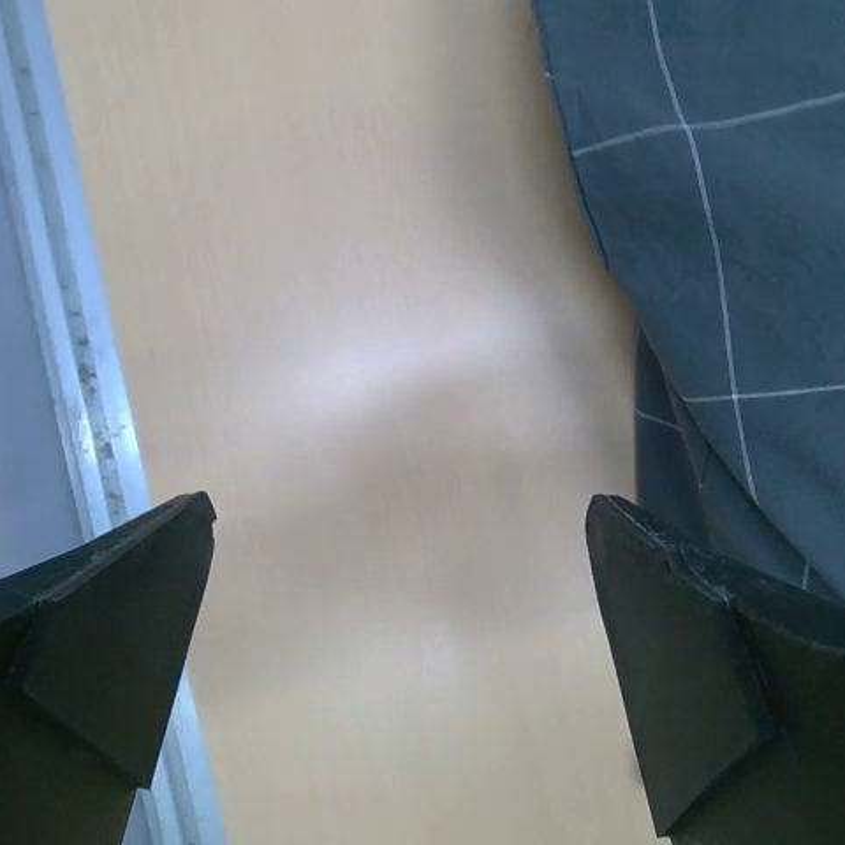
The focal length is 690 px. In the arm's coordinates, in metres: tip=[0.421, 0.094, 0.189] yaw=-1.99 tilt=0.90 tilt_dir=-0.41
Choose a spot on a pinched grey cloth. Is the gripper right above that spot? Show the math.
Pinched grey cloth: pixel (778, 154)
Where the gripper would land: (418, 471)
Gap right in the image ~ 0.125 m
Gap up in the image ~ 0.110 m
Image right, in the arm's axes = (cos(yaw), sin(yaw)) = (cos(-1.99), sin(-1.99)) = (-0.407, -0.913)
Image up, in the arm's axes = (-sin(yaw), cos(yaw)) = (0.913, -0.407)
Move = gap right * image right + gap up * image up = 0.125 * (-0.407, -0.913) + 0.110 * (0.913, -0.407) = (0.050, -0.159) m
New position = tip + move = (0.421, 0.094) + (0.050, -0.159) = (0.471, -0.065) m
Distance to move = sqrt(0.050**2 + (-0.159)**2) = 0.167 m
Lined up (within 0.02 m)? 0.167 >= 0.02, so no
